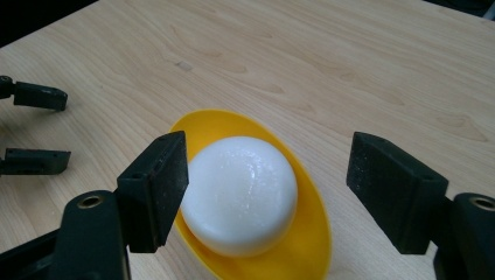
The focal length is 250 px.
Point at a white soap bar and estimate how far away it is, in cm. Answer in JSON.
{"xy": [237, 207], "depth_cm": 12.8}
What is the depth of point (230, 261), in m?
0.135
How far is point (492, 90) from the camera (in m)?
0.233
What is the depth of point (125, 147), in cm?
23.2
